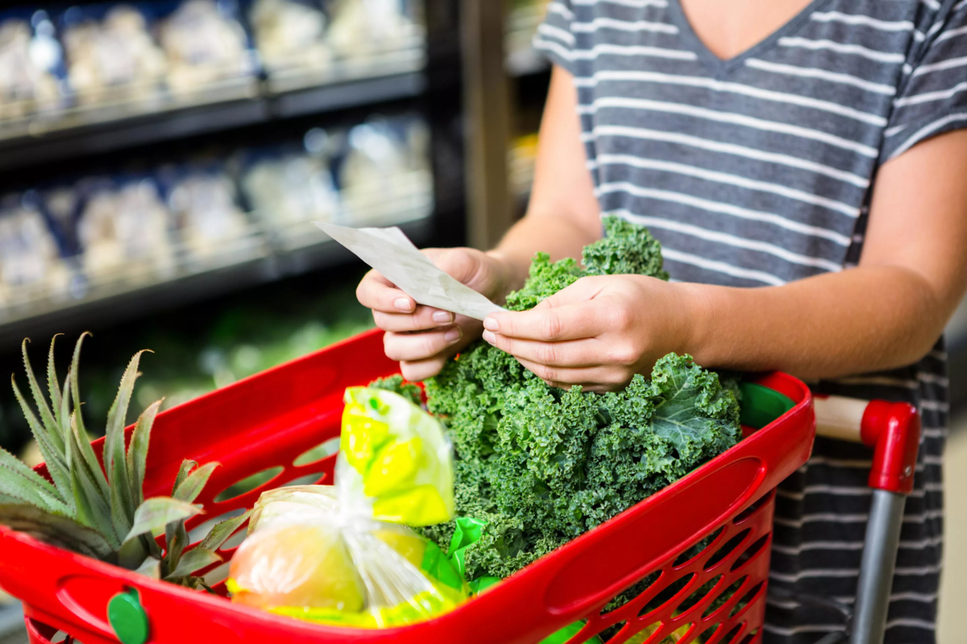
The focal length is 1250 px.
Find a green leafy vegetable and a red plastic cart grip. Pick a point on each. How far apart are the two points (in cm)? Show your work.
Green leafy vegetable: at (569, 431), depth ≈ 99.6 cm
Red plastic cart grip: at (891, 444), depth ≈ 104.8 cm
Gap in the image plane ≈ 27.5 cm
Depth gap = 104.8 - 99.6 = 5.2 cm
Distance = sqrt(gap in the image plane^2 + depth gap^2) = sqrt(27.5^2 + 5.2^2) = 28.0 cm
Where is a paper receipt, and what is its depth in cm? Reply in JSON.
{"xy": [411, 270], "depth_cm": 101.4}
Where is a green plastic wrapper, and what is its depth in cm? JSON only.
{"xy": [358, 526], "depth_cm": 93.0}
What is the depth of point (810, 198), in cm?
128.8
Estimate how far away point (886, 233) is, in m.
1.224
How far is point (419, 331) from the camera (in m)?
1.094
